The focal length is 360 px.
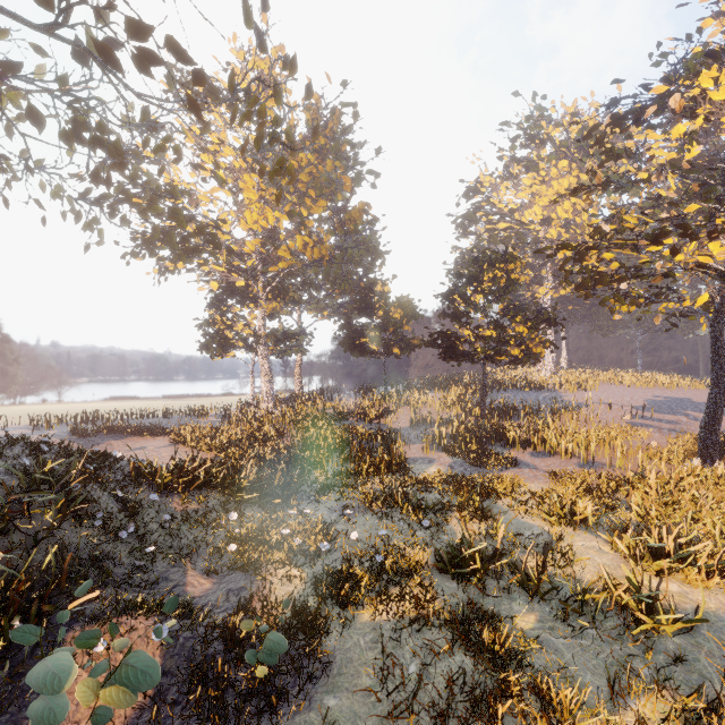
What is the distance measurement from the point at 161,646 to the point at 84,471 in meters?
5.58

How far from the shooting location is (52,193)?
63.5ft

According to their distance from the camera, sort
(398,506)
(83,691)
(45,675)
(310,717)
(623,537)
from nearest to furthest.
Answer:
(45,675)
(83,691)
(310,717)
(623,537)
(398,506)

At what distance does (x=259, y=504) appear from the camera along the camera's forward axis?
12.4m

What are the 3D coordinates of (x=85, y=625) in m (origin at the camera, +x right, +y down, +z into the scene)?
(-5.25, 4.99, 6.87)

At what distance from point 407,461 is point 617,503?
884cm

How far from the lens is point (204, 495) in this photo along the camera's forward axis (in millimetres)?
12438

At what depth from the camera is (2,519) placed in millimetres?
7391

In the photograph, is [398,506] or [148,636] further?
[398,506]

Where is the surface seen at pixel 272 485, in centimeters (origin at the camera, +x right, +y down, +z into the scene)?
(-372, 507, 1496)

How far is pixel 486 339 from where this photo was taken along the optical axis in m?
23.4

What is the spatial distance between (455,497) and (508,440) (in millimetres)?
8262

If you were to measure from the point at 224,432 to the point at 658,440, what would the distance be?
2625 cm

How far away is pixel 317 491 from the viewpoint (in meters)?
14.3

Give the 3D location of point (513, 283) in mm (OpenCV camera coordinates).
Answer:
(9713, -5056, 23281)

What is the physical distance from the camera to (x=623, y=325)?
200 ft

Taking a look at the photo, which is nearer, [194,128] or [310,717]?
[310,717]

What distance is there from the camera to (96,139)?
15.4m

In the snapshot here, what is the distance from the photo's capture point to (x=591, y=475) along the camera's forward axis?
52.6 feet

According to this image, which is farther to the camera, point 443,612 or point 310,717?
point 443,612

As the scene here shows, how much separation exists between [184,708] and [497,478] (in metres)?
13.0

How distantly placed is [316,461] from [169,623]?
522 inches

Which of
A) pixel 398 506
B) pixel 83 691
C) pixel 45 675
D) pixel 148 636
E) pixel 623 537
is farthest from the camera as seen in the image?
pixel 398 506
